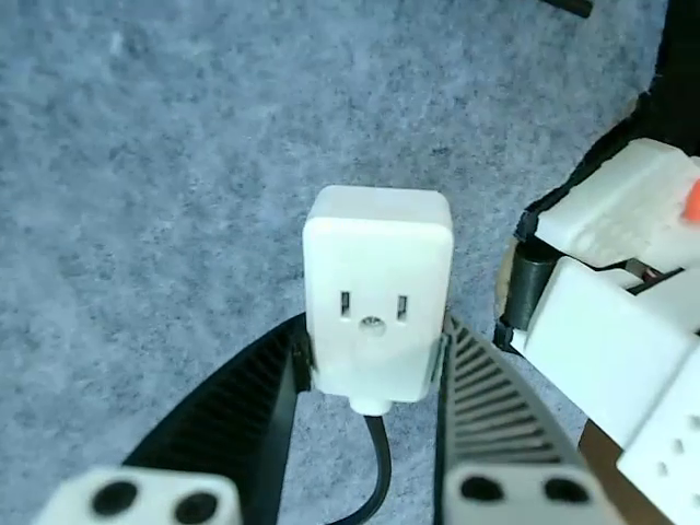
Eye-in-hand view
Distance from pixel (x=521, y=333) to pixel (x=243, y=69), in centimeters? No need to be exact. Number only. 16
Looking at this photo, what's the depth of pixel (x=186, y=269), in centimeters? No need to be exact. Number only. 14
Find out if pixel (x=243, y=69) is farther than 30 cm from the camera no
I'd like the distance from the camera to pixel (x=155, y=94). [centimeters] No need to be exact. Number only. 12
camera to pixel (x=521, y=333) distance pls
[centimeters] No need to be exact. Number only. 21
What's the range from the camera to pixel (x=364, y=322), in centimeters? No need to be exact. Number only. 12
